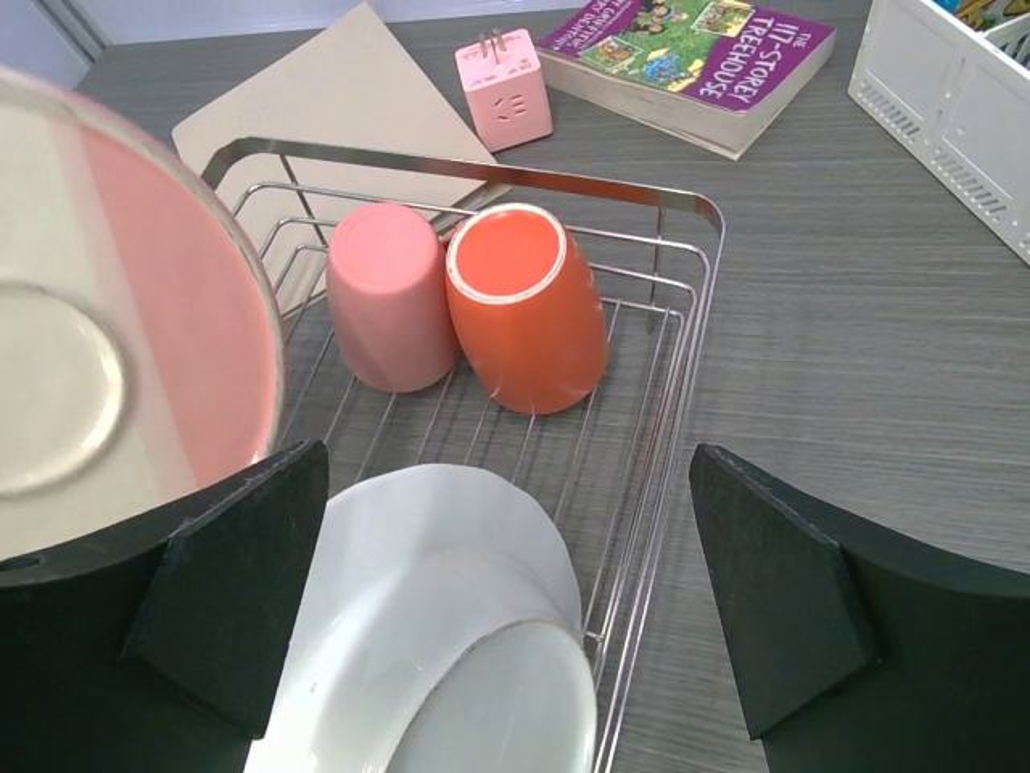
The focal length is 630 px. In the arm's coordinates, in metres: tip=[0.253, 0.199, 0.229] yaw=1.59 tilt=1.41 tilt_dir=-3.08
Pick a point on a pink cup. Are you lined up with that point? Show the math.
Pink cup: pixel (390, 298)
Going straight down, the gripper lands at: (610, 620)
Gap right in the picture ≈ -0.083 m
Gap up in the picture ≈ 0.131 m
Picture right, in the arm's axes = (cos(yaw), sin(yaw)) = (cos(1.59), sin(1.59)) = (-0.019, 1.000)
Picture up, in the arm's axes = (-sin(yaw), cos(yaw)) = (-1.000, -0.019)
Move = gap right · picture right + gap up · picture up = -0.083 · (-0.019, 1.000) + 0.131 · (-1.000, -0.019) = (-0.129, -0.085) m
Goal = tip + move = (0.253, 0.199) + (-0.129, -0.085) = (0.124, 0.114) m
Distance to move = √((-0.129)² + (-0.085)²) = 0.154 m
Lined up (within 0.02 m)? 0.154 ≥ 0.02, so no
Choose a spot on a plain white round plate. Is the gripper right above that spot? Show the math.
Plain white round plate: pixel (451, 644)
Going straight down, the gripper lands at: (610, 620)
Gap right in the picture ≈ -0.030 m
Gap up in the picture ≈ -0.033 m
Picture right, in the arm's axes = (cos(yaw), sin(yaw)) = (cos(1.59), sin(1.59)) = (-0.019, 1.000)
Picture up, in the arm's axes = (-sin(yaw), cos(yaw)) = (-1.000, -0.019)
Move = gap right · picture right + gap up · picture up = -0.030 · (-0.019, 1.000) + (-0.033) · (-1.000, -0.019) = (0.034, -0.029) m
Goal = tip + move = (0.253, 0.199) + (0.034, -0.029) = (0.287, 0.170) m
Distance to move = √(0.034² + (-0.029)²) = 0.045 m
Lined up (within 0.02 m)? 0.045 ≥ 0.02, so no
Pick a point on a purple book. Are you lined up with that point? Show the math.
Purple book: pixel (692, 57)
Going straight down, the gripper lands at: (610, 620)
Gap right in the picture ≈ 0.097 m
Gap up in the picture ≈ 0.396 m
Picture right, in the arm's axes = (cos(yaw), sin(yaw)) = (cos(1.59), sin(1.59)) = (-0.019, 1.000)
Picture up, in the arm's axes = (-sin(yaw), cos(yaw)) = (-1.000, -0.019)
Move = gap right · picture right + gap up · picture up = 0.097 · (-0.019, 1.000) + 0.396 · (-1.000, -0.019) = (-0.398, 0.089) m
Goal = tip + move = (0.253, 0.199) + (-0.398, 0.089) = (-0.145, 0.288) m
Distance to move = √((-0.398)² + 0.089²) = 0.408 m
Lined up (within 0.02 m)? 0.408 ≥ 0.02, so no
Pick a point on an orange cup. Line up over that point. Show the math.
Orange cup: pixel (531, 322)
Going straight down, the gripper lands at: (610, 620)
Gap right in the picture ≈ -0.015 m
Gap up in the picture ≈ 0.114 m
Picture right, in the arm's axes = (cos(yaw), sin(yaw)) = (cos(1.59), sin(1.59)) = (-0.019, 1.000)
Picture up, in the arm's axes = (-sin(yaw), cos(yaw)) = (-1.000, -0.019)
Move = gap right · picture right + gap up · picture up = -0.015 · (-0.019, 1.000) + 0.114 · (-1.000, -0.019) = (-0.114, -0.017) m
Goal = tip + move = (0.253, 0.199) + (-0.114, -0.017) = (0.139, 0.182) m
Distance to move = √((-0.114)² + (-0.017)²) = 0.115 m
Already lined up (within 0.02 m)? 0.115 ≥ 0.02, so no
